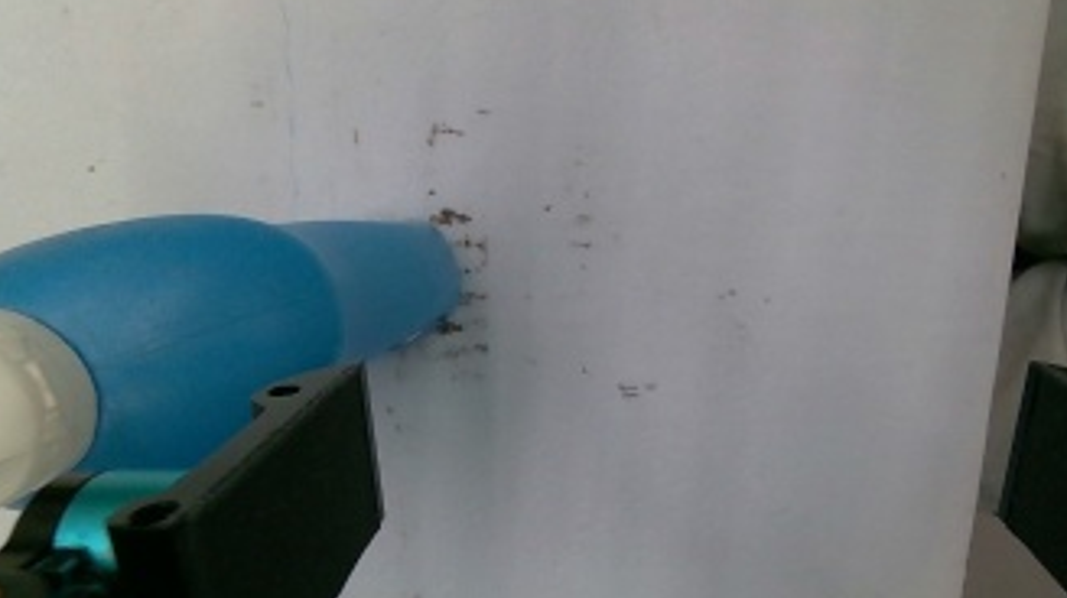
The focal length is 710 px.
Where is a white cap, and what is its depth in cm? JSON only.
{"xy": [17, 391], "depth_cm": 10.8}
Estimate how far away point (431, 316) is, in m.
0.25
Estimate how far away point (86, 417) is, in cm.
11.9
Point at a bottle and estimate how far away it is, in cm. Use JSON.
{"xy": [121, 326], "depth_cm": 12.4}
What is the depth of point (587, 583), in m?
0.32
